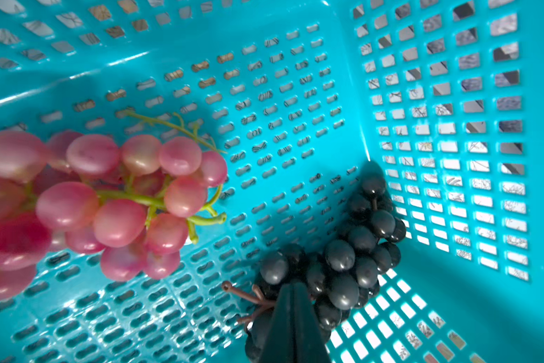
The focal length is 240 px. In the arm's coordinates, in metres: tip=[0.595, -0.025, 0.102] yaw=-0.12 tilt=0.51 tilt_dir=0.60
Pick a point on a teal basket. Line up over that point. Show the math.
Teal basket: pixel (416, 61)
Spot straight below the gripper: (249, 226)
Offset right in the picture ≈ 0.079 m
Offset up in the picture ≈ 0.094 m
Picture right, in the arm's axes = (cos(yaw), sin(yaw)) = (cos(-0.12), sin(-0.12)) = (0.993, -0.120)
Picture up, in the arm's axes = (-sin(yaw), cos(yaw)) = (0.120, 0.993)
Move = offset right · picture right + offset up · picture up = 0.079 · (0.993, -0.120) + 0.094 · (0.120, 0.993) = (0.090, 0.084) m
New position = tip + move = (0.595, -0.025) + (0.090, 0.084) = (0.685, 0.059) m
Length of the move = √(0.090² + 0.084²) = 0.123 m
Lined up before the move (within 0.02 m)? 0.123 ≥ 0.02, so no
